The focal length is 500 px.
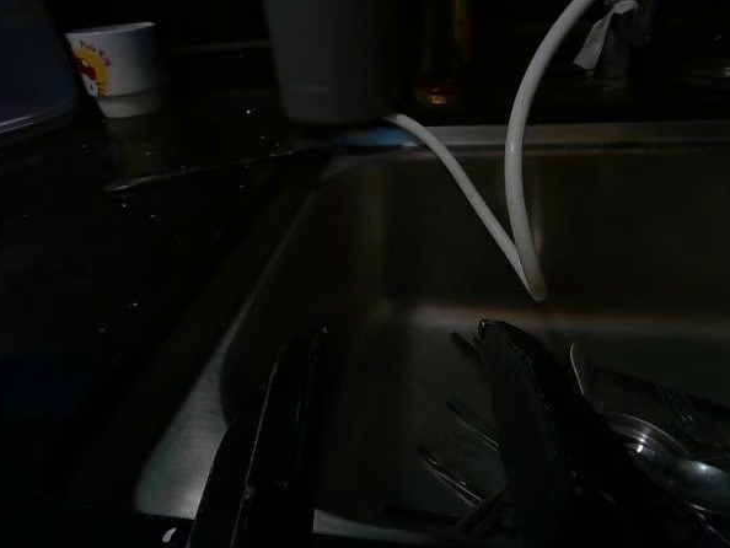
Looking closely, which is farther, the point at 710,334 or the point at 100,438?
the point at 710,334

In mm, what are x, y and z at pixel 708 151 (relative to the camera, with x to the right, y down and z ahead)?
(280, -100, 403)

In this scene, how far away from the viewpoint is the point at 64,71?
515mm

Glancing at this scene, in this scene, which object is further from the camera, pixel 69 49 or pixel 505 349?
pixel 69 49

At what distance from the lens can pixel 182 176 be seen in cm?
34.4

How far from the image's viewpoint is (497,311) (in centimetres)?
49.6

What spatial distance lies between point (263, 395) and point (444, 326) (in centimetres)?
42.3

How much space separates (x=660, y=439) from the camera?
392 mm

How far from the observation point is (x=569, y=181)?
432 millimetres

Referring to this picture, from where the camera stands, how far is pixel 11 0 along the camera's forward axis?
44.4 cm

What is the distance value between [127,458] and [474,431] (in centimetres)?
30.3

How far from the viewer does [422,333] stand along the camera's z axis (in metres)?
0.495

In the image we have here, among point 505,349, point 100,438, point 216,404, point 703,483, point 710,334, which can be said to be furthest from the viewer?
point 710,334

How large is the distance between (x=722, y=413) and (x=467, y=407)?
8.15 inches

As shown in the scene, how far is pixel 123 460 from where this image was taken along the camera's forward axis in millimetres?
172

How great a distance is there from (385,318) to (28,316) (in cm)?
32.8

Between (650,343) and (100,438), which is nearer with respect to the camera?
(100,438)

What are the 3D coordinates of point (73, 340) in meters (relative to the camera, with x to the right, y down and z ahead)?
(-0.109, 0.025, 0.187)

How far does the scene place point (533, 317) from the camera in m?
0.495

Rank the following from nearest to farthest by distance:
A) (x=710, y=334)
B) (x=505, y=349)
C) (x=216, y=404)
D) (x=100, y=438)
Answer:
(x=505, y=349) < (x=100, y=438) < (x=216, y=404) < (x=710, y=334)

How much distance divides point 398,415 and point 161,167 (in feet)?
0.899

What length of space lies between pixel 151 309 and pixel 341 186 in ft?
0.780

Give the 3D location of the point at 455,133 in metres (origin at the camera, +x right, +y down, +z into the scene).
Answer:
(0.080, -0.126, 0.442)
